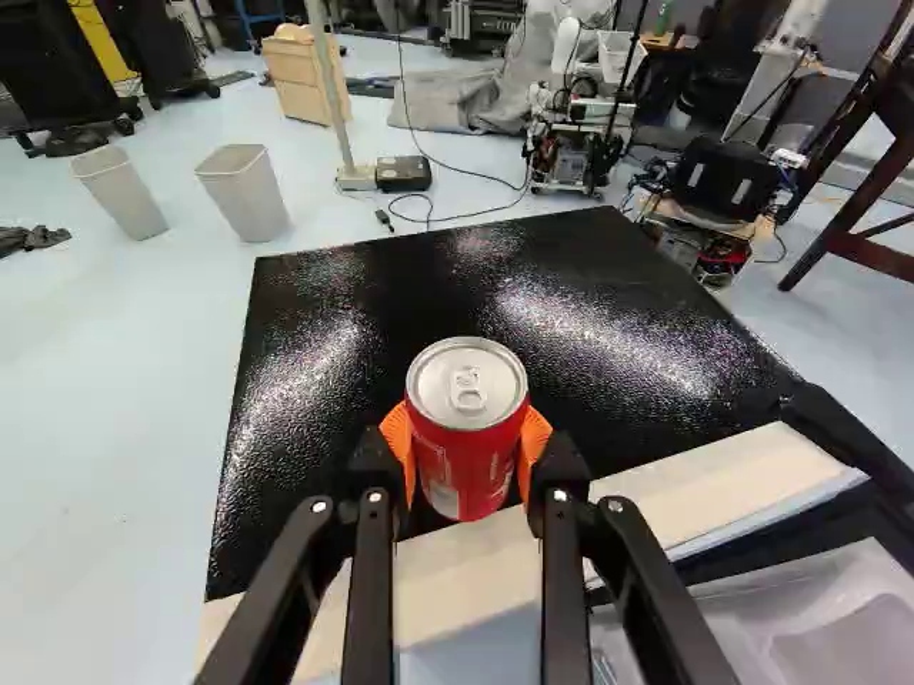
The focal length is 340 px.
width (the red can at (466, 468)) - 50 millimeters
